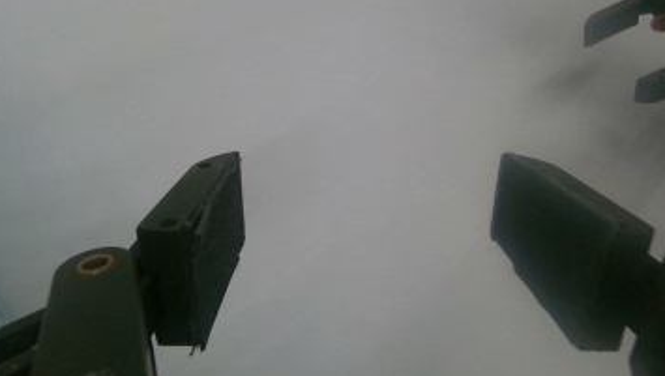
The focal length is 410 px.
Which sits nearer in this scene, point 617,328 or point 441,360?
point 617,328

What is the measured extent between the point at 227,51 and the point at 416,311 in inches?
7.18

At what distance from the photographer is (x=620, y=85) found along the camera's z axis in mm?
368

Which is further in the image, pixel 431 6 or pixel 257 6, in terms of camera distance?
pixel 431 6

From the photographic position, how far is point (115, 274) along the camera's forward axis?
0.066m

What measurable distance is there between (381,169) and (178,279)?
180mm

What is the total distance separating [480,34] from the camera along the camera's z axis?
0.328 meters

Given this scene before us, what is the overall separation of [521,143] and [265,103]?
7.19 inches

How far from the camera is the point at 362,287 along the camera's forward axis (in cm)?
20.6

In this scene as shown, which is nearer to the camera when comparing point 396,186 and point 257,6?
point 396,186

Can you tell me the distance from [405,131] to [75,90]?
185mm

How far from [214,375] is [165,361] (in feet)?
0.067

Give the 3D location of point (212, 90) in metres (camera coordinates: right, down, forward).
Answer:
(-0.067, -0.055, 0.226)

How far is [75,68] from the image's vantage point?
0.204 metres

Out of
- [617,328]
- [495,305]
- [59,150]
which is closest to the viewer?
[617,328]

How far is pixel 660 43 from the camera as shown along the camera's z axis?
431 mm

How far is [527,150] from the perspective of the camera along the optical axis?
0.944 feet

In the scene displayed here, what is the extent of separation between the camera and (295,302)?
192 mm

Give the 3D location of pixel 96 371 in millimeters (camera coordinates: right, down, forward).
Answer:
(-28, 22, 48)

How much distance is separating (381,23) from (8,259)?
261mm

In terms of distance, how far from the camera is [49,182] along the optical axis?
0.583ft

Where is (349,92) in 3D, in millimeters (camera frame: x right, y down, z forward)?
(11, -61, 258)

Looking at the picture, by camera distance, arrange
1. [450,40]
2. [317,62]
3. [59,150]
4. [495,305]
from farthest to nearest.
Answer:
[450,40], [317,62], [495,305], [59,150]
